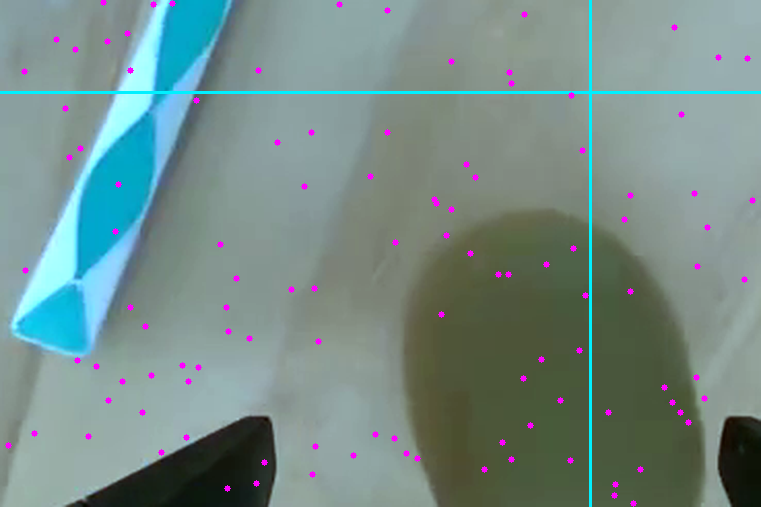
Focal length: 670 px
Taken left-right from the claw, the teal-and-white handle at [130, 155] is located 7 centimetres left.
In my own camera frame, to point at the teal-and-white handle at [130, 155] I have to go up.
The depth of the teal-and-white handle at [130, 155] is 12 centimetres.
